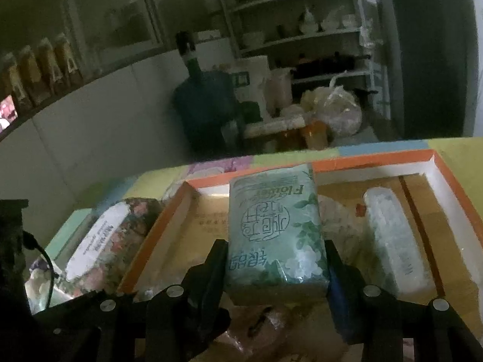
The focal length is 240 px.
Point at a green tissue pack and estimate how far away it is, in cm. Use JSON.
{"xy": [277, 229], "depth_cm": 10.9}
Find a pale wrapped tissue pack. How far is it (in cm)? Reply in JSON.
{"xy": [392, 240], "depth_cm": 11.3}
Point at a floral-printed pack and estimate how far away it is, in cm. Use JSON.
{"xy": [108, 248], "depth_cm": 17.5}
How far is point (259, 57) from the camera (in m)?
1.089
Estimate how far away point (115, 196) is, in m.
0.386
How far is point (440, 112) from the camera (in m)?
1.482
